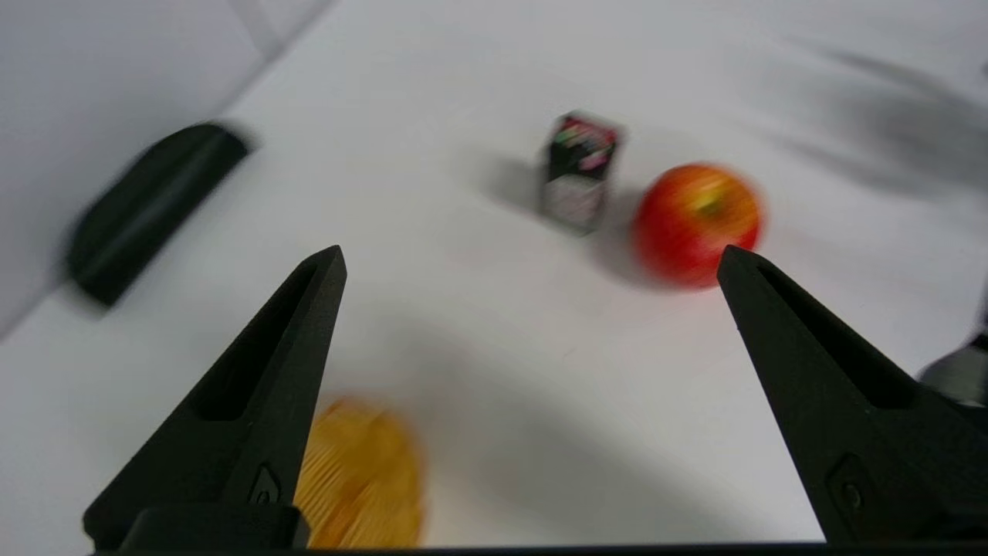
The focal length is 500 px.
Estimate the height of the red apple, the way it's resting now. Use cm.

6.7 centimetres

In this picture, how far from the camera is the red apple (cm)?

29.9 centimetres

